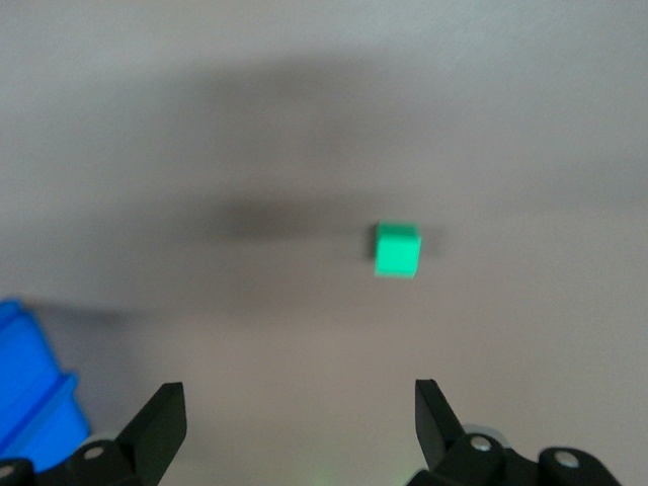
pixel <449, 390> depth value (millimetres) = 450
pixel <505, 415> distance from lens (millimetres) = 460
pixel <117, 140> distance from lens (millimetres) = 350
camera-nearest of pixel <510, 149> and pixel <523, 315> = pixel <510, 149>
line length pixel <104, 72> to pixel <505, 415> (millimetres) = 545
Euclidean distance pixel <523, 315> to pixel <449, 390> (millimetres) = 126
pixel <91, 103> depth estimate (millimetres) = 338
